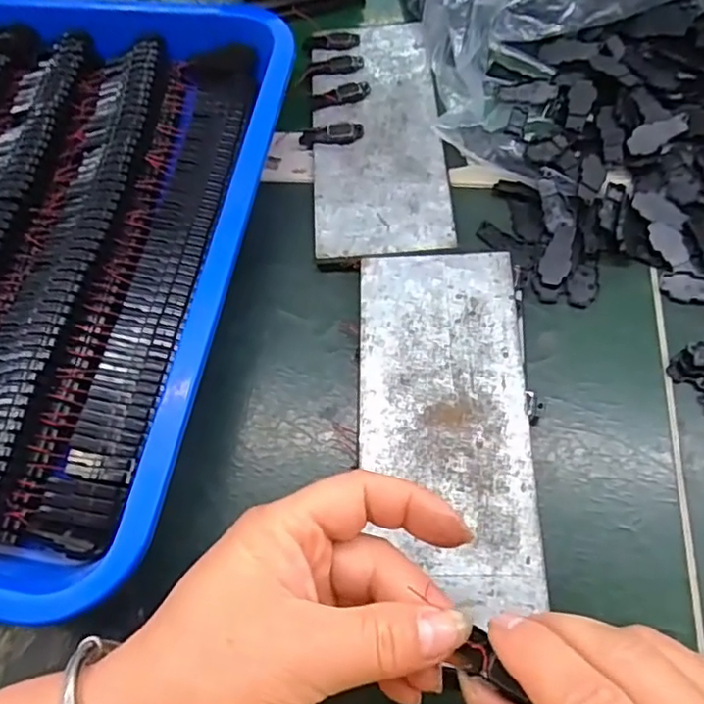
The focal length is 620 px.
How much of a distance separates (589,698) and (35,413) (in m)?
0.26

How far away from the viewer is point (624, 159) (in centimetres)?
36.4

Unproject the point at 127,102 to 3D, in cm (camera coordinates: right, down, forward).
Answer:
(-13.6, -15.2, 37.8)

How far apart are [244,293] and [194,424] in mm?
80

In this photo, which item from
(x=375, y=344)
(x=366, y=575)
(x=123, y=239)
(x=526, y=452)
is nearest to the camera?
(x=366, y=575)

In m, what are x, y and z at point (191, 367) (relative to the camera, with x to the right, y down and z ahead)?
(-0.074, 0.007, 0.285)

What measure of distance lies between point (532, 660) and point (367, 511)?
69 mm

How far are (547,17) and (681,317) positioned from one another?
16.9cm

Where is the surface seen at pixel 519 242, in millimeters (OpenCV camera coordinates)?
(95, -62, 352)

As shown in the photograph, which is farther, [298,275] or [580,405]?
[298,275]

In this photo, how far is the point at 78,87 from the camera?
15.62 inches

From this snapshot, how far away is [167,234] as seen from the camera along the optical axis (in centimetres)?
35.3

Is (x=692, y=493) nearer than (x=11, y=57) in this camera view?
Yes

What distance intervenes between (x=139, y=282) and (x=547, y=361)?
221 mm

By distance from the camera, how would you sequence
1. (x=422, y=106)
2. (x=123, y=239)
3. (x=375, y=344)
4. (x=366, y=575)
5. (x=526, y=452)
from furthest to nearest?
(x=422, y=106) > (x=123, y=239) > (x=375, y=344) > (x=526, y=452) > (x=366, y=575)

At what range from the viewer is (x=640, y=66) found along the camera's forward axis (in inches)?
14.88

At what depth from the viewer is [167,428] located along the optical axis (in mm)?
272

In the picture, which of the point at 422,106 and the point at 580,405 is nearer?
the point at 580,405

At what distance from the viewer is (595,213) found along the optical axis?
0.35 m

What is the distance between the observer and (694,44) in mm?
381

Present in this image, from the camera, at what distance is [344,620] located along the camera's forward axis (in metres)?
0.19

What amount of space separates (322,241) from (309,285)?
2.7cm

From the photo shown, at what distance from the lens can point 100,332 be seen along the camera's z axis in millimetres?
333
